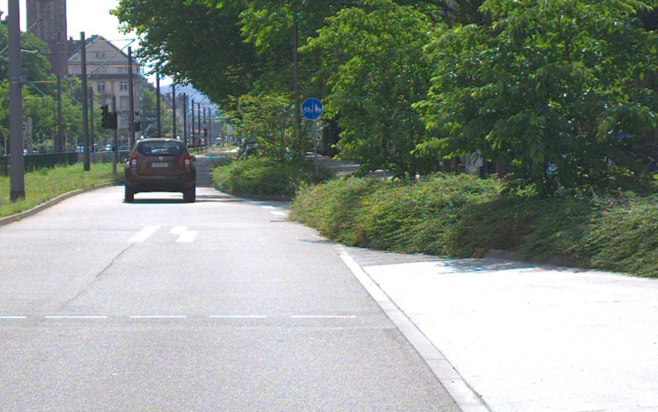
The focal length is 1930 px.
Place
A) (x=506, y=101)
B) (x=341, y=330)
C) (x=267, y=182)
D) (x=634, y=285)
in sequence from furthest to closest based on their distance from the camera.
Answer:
(x=267, y=182), (x=506, y=101), (x=634, y=285), (x=341, y=330)

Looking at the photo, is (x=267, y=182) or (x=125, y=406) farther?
(x=267, y=182)

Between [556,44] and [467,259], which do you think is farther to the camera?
[556,44]

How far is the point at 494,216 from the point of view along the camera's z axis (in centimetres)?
2376

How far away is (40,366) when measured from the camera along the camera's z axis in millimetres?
12536

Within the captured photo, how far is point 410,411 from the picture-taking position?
10.6 metres

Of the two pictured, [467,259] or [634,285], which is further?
[467,259]

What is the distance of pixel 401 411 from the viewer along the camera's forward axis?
416 inches

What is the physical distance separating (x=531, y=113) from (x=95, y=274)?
569 cm

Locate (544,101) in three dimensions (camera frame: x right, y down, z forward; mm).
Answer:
(2588, -1247, 23207)

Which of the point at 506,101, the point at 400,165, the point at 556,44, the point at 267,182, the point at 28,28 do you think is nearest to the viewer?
the point at 506,101

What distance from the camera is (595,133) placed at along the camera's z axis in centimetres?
2376

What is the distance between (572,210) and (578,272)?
2.57 meters

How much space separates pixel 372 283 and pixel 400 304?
2.45 m

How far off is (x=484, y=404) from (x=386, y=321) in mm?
5092

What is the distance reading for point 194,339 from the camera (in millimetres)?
14242

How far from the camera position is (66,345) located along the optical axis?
13774 mm

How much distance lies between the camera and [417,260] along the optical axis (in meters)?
23.5

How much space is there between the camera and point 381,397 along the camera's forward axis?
36.3 feet

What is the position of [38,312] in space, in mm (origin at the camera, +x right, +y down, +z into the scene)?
(-2498, 914, 16546)

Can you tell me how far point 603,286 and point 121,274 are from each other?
6163 millimetres

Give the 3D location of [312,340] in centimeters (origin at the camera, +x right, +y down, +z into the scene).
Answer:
(-12, 98, 1420)

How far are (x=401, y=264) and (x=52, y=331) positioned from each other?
884 centimetres
